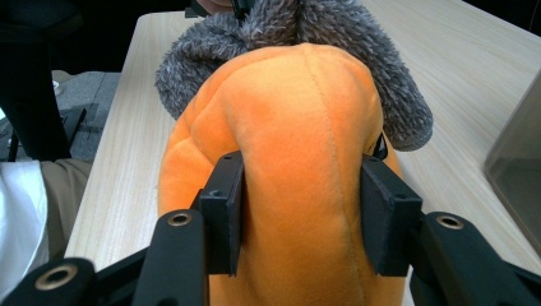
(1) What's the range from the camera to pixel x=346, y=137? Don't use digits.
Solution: eight centimetres
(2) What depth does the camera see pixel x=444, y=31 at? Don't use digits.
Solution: forty-three centimetres
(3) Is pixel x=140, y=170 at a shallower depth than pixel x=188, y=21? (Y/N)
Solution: Y
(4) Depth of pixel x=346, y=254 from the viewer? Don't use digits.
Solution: seven centimetres
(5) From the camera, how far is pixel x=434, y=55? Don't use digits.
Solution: thirty-seven centimetres
